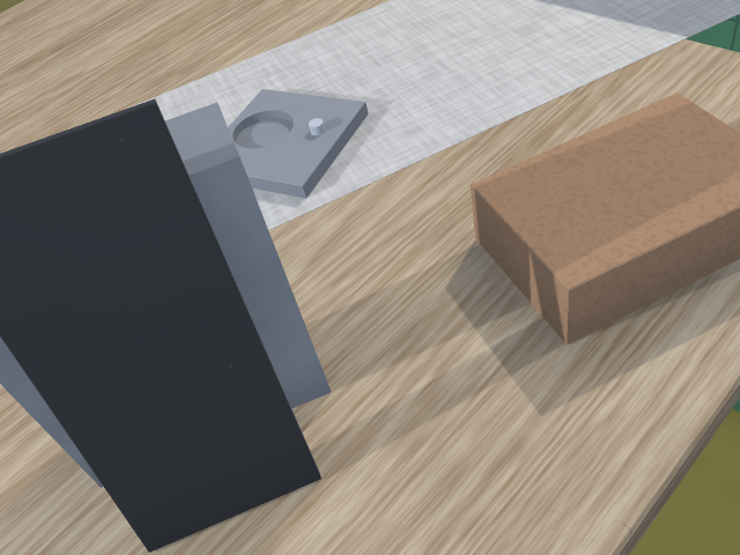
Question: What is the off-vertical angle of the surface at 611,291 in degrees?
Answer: 0°

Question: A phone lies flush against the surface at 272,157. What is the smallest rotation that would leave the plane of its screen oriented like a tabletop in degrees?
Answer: 0°

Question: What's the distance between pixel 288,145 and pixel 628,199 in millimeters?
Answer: 266 millimetres

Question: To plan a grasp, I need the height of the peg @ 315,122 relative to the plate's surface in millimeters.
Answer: 8 millimetres

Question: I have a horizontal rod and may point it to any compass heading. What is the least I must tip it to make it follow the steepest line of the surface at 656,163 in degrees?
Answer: 0°

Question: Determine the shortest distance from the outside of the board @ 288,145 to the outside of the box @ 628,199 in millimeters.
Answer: 134 millimetres

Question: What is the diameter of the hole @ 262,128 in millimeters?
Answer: 51 millimetres

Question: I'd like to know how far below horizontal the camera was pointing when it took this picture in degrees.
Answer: 46°

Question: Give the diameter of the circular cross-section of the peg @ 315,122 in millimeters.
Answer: 12 millimetres

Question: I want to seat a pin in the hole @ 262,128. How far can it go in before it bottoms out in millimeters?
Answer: 8 millimetres

